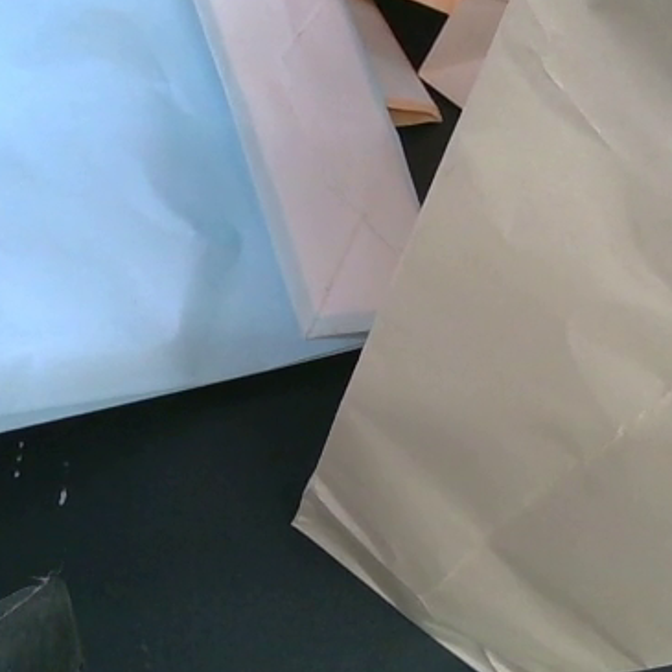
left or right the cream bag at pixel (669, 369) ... right
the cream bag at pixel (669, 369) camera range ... 4.8 inches
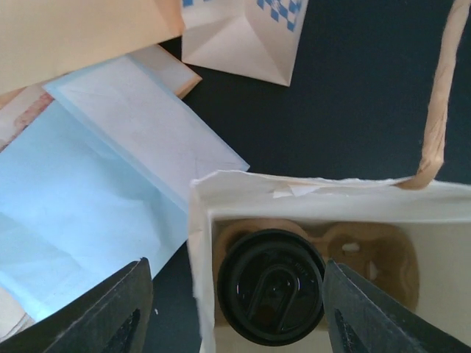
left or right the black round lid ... right
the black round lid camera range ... 8.4 inches
